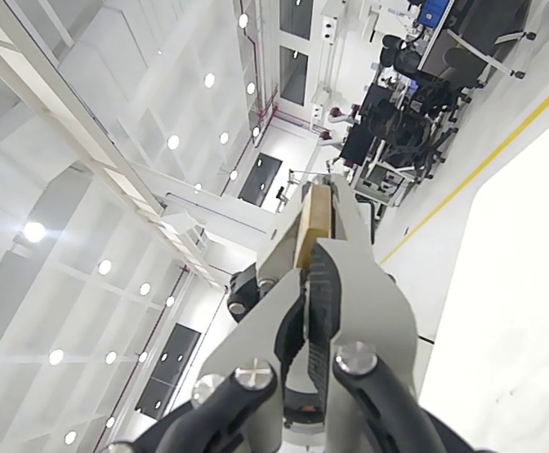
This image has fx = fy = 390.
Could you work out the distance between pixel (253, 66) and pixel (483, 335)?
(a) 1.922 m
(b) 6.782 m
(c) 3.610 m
b
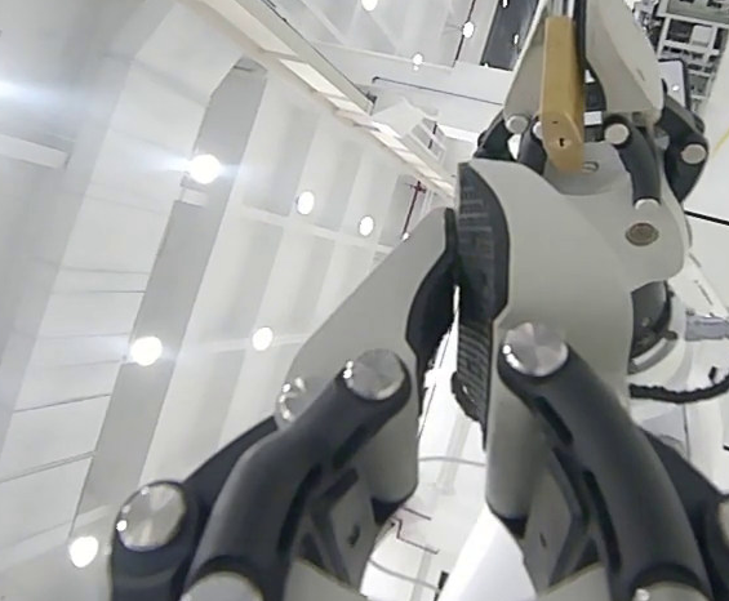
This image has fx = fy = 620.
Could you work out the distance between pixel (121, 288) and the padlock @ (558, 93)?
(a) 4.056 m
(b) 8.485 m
a
